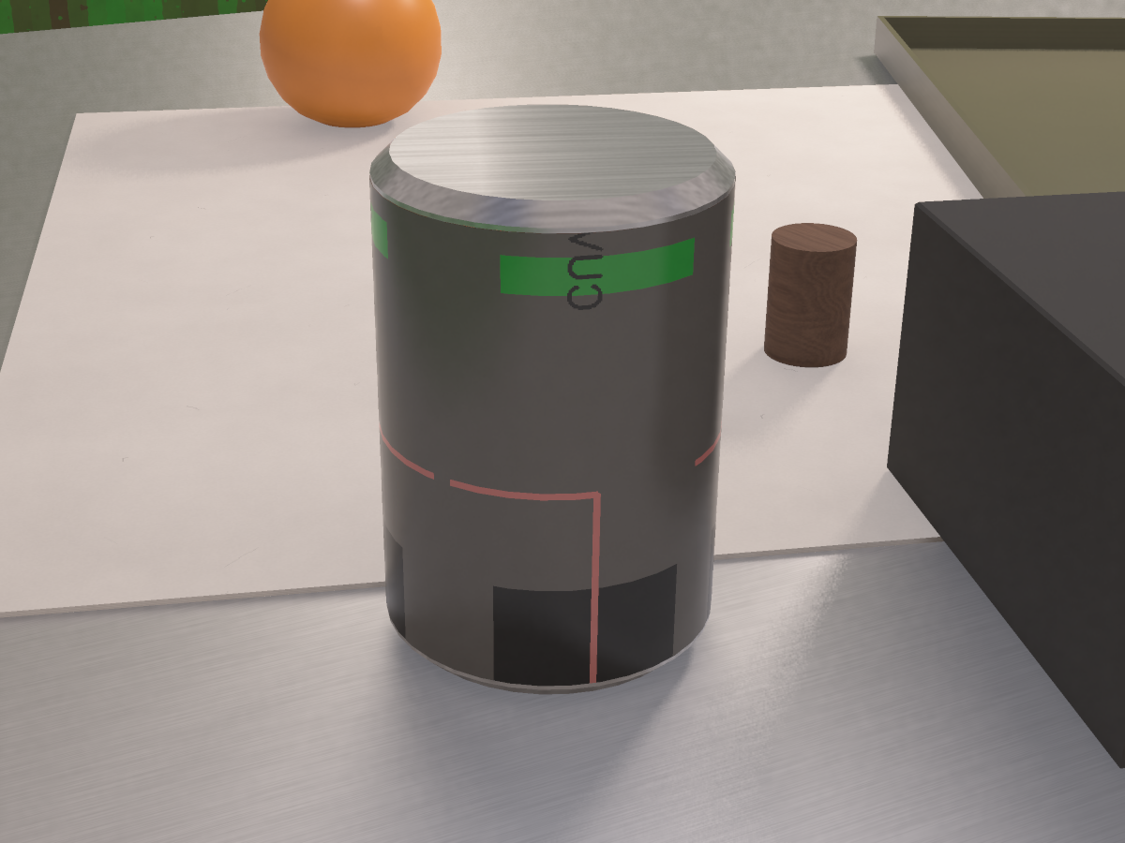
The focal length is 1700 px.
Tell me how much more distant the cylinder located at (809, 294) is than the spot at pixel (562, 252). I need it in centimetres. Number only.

19.3

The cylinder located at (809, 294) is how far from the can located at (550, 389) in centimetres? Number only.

19.9

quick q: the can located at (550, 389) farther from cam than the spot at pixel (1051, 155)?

no

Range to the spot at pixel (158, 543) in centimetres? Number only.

41.7

